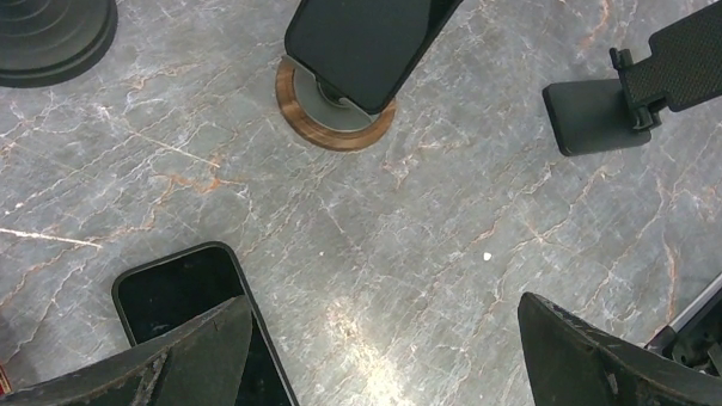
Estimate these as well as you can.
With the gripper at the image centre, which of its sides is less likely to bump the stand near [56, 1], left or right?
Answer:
Right.
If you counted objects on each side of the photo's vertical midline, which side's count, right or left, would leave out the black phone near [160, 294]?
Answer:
Right.
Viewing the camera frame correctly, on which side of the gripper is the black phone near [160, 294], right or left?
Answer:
Left.
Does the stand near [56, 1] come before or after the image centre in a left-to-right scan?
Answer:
Before.
